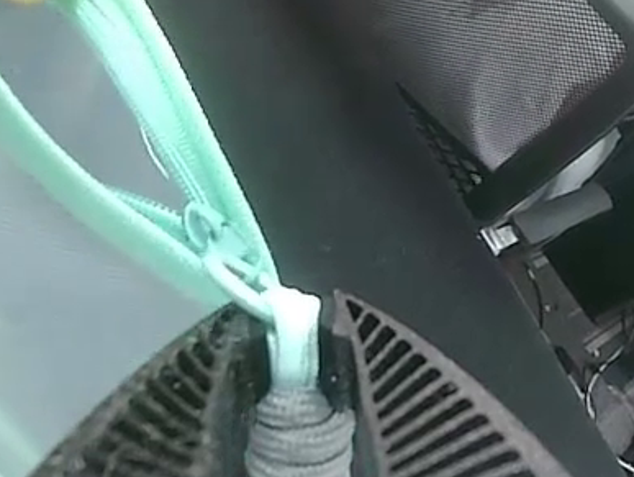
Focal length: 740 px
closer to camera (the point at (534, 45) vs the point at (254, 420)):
the point at (254, 420)
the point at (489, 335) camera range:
490 millimeters
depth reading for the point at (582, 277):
1559 millimeters
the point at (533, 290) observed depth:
1532 millimeters
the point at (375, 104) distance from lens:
548 millimeters
